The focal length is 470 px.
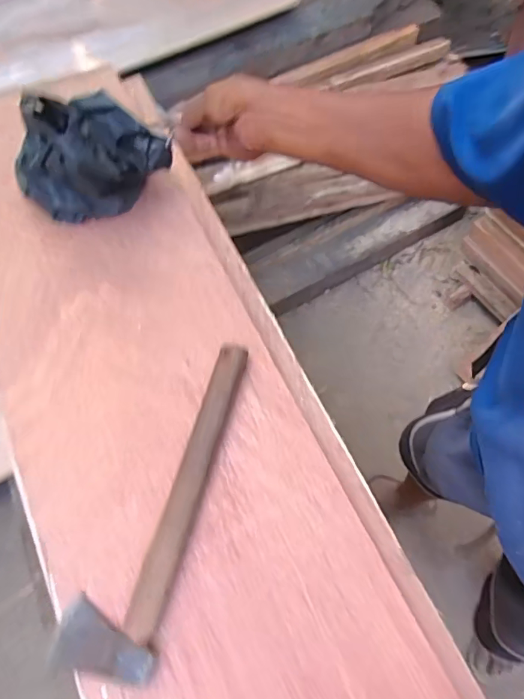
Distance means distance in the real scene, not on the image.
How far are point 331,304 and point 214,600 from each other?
112.2cm

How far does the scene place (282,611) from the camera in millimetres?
456

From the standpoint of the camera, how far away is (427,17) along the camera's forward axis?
146.6 centimetres

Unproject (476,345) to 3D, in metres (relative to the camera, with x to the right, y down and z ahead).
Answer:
(0.646, -0.012, 1.385)

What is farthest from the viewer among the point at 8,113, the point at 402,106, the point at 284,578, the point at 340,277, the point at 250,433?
the point at 340,277

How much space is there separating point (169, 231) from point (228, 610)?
460 mm

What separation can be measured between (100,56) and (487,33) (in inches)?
58.36

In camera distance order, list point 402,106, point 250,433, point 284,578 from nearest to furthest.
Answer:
point 402,106 → point 284,578 → point 250,433

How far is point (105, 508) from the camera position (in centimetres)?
49.0

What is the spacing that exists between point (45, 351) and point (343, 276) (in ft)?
3.554

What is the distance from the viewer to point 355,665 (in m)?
0.435

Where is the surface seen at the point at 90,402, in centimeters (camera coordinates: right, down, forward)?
(-19.0, 5.9, 52.9)

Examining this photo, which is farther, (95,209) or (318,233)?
(318,233)

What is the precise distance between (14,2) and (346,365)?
1404 mm

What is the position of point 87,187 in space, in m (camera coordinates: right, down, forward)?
(-0.217, -0.201, 0.590)

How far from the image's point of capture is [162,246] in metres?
0.631

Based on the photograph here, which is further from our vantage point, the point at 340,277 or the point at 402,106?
the point at 340,277

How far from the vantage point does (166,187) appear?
2.187 feet

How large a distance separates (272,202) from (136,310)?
0.841 metres

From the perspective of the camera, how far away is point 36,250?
2.052ft

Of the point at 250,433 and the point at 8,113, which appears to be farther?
the point at 8,113

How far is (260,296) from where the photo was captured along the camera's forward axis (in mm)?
640

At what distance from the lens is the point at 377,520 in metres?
0.518
